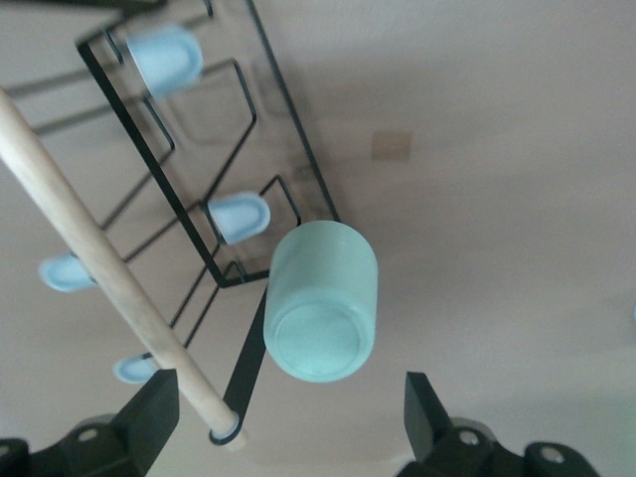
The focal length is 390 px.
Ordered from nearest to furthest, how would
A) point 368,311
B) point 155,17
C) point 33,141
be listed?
1. point 33,141
2. point 368,311
3. point 155,17

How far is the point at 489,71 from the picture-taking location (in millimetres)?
264

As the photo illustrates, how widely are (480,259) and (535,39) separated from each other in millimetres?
173

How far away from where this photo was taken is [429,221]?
324 mm

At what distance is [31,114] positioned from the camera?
1.022 ft

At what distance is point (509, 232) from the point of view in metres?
0.322

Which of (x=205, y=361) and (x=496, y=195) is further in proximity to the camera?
(x=205, y=361)

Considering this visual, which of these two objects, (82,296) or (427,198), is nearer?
(427,198)

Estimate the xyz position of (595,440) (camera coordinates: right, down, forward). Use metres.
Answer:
(0.316, 0.230, 0.437)

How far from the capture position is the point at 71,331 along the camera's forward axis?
0.434 m

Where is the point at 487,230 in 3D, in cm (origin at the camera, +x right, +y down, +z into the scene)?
(14.1, -0.8, 32.3)

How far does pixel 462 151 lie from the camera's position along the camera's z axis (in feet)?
0.961

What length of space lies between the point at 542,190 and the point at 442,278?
0.360ft

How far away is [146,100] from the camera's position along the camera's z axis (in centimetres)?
29.5

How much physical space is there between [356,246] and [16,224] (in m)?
0.344

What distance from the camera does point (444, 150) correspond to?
0.964 feet

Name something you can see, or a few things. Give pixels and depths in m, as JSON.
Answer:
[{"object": "mint cup", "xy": [322, 301], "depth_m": 0.191}]

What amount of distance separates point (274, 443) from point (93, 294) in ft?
0.964
